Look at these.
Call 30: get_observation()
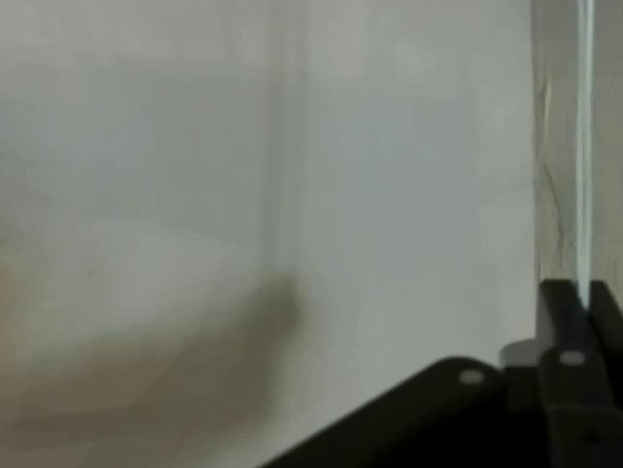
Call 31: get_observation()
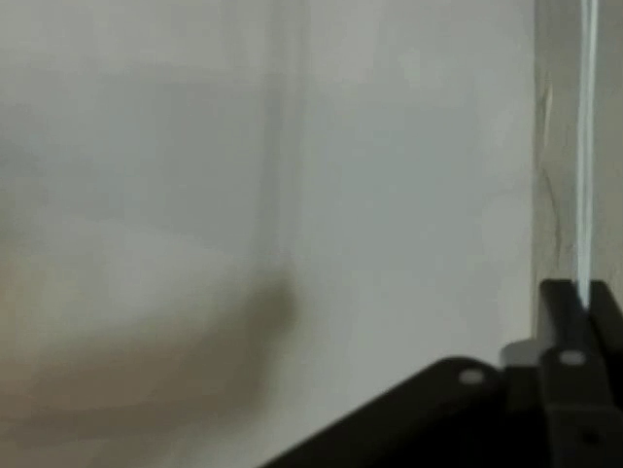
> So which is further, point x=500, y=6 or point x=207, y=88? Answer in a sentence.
Of point x=500, y=6 and point x=207, y=88, the one with the larger depth is point x=500, y=6.
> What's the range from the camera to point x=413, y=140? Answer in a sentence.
Along the camera's viewing axis, point x=413, y=140 is 34.3 cm out.
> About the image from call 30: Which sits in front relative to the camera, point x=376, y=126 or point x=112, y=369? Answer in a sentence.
Out of point x=376, y=126 and point x=112, y=369, closest to the camera is point x=112, y=369.
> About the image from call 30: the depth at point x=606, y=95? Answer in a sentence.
The z-distance from the camera to point x=606, y=95 is 35.8 cm.
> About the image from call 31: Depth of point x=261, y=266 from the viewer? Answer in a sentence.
From where the picture was taken, point x=261, y=266 is about 30.1 cm away.
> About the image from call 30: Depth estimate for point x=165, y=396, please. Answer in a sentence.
From where the picture was taken, point x=165, y=396 is about 27.6 cm away.
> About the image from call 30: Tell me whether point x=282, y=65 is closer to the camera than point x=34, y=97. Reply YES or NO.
NO.
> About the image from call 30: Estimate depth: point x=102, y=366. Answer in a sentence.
The photo places point x=102, y=366 at a depth of 26.4 cm.
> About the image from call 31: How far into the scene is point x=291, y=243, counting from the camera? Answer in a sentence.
The camera sees point x=291, y=243 at a depth of 30.7 cm.
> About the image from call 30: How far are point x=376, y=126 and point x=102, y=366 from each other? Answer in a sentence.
A straight line from point x=376, y=126 to point x=102, y=366 would be 15.3 cm long.
